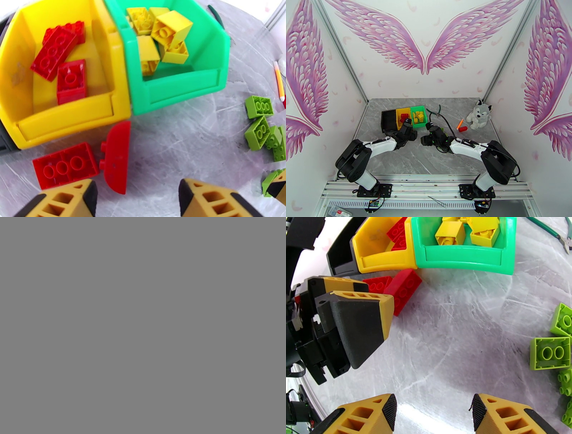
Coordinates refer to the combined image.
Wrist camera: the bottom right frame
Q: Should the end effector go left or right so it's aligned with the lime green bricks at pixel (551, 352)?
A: Right.
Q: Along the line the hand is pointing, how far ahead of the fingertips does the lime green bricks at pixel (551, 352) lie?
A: About 1.2 inches, forward only.
